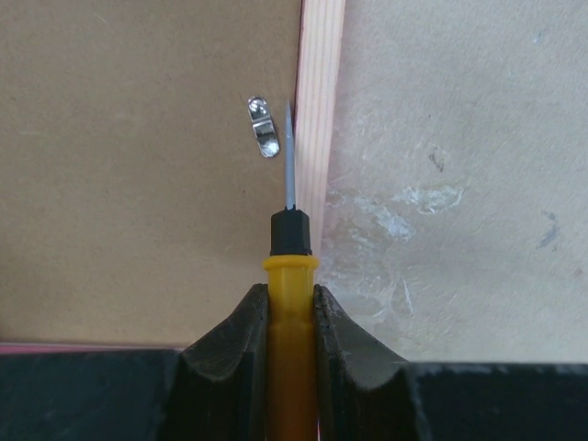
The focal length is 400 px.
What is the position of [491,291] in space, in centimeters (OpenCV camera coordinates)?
(10.0, 3.6, 19.9)

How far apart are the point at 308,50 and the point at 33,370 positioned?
0.140 meters

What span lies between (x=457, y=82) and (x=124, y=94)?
0.133 metres

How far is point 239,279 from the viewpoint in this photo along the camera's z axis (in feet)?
0.579

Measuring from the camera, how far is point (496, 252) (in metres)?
0.192

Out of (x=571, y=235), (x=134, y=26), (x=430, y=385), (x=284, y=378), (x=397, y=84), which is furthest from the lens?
(x=571, y=235)

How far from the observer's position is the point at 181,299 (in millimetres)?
178

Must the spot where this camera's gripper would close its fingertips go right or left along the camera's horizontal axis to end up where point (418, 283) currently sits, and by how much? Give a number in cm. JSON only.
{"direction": "right", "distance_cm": 6.1}

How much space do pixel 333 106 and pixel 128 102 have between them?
78mm

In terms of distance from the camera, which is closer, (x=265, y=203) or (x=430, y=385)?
(x=430, y=385)

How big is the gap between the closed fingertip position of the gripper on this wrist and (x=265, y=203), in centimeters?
4.1

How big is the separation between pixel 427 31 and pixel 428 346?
0.496 ft

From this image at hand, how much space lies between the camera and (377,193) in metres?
0.179

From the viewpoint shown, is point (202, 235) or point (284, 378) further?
point (202, 235)

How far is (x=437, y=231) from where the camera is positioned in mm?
186

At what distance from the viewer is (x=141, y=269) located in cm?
17.2

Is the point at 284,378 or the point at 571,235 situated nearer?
the point at 284,378

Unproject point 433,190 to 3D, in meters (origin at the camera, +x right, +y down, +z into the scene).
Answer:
(0.063, -0.013, 0.180)

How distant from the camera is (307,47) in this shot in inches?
5.82

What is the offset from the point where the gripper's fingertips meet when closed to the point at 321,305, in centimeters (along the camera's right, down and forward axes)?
(0.8, -0.3, -3.2)

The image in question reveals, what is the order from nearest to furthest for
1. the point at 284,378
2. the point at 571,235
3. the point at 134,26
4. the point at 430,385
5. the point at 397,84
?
the point at 430,385 < the point at 284,378 < the point at 134,26 < the point at 397,84 < the point at 571,235

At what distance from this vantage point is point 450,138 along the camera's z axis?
172mm

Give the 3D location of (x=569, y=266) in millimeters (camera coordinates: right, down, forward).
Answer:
(138, 23, 197)

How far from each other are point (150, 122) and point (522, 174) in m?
0.162

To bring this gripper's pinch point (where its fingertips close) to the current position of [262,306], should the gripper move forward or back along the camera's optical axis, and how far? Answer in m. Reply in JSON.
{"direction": "back", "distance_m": 0.032}

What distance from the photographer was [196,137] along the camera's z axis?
156 millimetres
